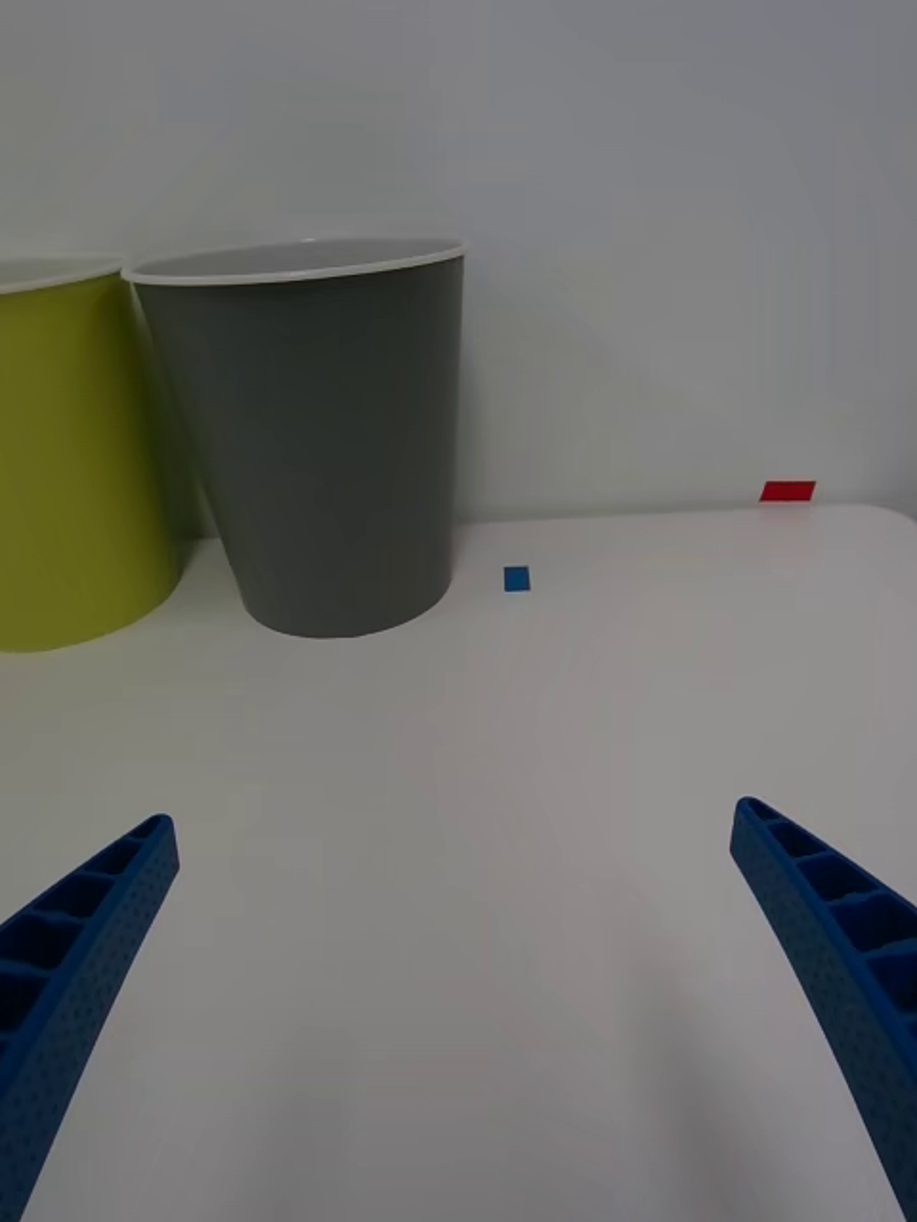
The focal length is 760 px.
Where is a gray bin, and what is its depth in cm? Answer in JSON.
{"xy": [319, 422], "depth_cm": 41.9}
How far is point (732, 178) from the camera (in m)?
0.522
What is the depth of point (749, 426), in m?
0.619
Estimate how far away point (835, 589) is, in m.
0.529
